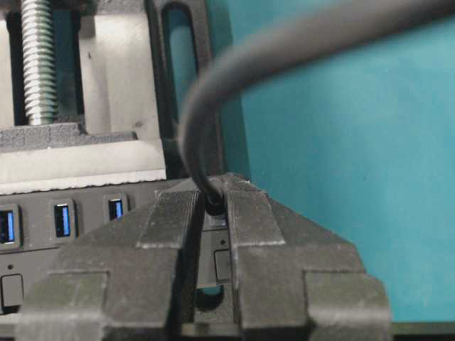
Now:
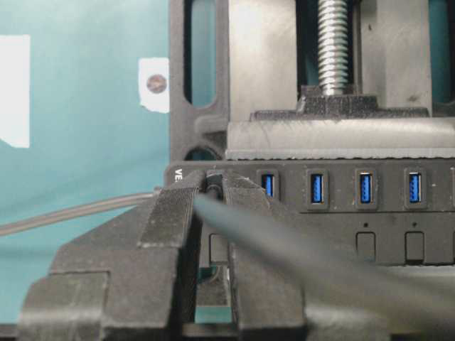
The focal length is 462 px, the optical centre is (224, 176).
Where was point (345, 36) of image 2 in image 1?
[50, 64]
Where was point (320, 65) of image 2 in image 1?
[26, 94]
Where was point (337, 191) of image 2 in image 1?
[32, 227]
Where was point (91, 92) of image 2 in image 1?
out of view
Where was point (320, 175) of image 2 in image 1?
[11, 212]
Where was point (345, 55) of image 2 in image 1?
[52, 84]
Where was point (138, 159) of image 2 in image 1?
out of view
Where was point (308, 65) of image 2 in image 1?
hidden
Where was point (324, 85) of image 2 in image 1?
[30, 115]
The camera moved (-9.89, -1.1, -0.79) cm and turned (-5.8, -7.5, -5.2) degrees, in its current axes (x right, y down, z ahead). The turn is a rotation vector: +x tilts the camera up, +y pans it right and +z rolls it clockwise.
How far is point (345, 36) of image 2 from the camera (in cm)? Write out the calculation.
Same point in image 1: (50, 64)
Lens distortion: small
Corrected for the turn = (50, 64) rotated by (5.8, 7.5, 5.2) degrees = (125, 6)
Shift in x = 125 - 345 = -220 px
Pixels from centre = 125 - 224 = -99 px
Depth = (focal length × move right - pixels from centre × move ahead) / shift = (462 × (-9.89) - (-99) × (-0.79)) / (-220) = (-4569.18 - 78.21) / (-220) = -4647.39 / (-220) = 21.1 cm
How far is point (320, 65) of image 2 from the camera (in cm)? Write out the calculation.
Same point in image 1: (26, 94)
Lens distortion: small
Corrected for the turn = (26, 94) rotated by (5.8, 7.5, 5.2) degrees = (100, 35)
Shift in x = 100 - 320 = -220 px
Pixels from centre = 100 - 224 = -124 px
Depth = (focal length × move right - pixels from centre × move ahead) / shift = (462 × (-9.89) - (-124) × (-0.79)) / (-220) = (-4569.18 - 97.96) / (-220) = -4667.14 / (-220) = 21.2 cm
